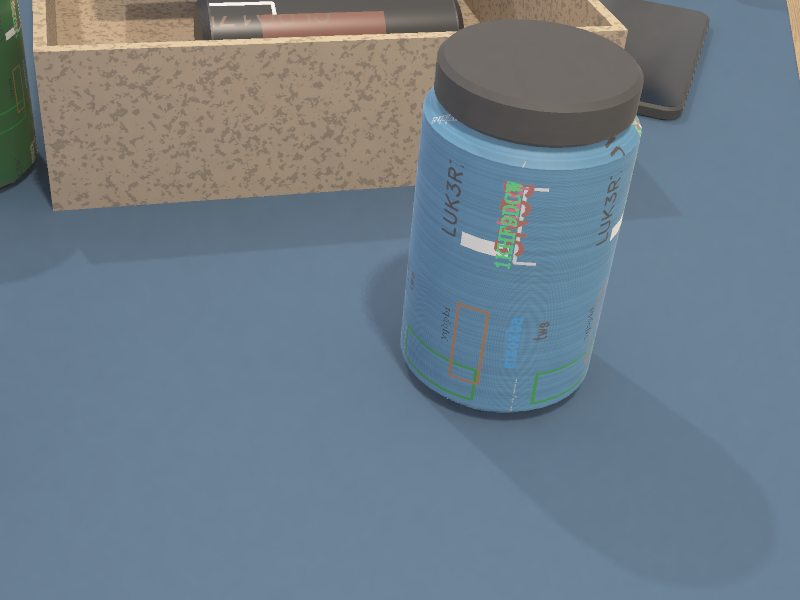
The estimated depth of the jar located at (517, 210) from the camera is 35.6 cm.
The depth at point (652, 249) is 51.0 cm.
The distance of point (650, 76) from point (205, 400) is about 35.2 cm.
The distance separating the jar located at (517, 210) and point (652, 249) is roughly 17.2 cm.
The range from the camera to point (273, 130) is 50.2 cm.
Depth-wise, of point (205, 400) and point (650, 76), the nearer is point (205, 400).
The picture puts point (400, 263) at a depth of 48.6 cm.
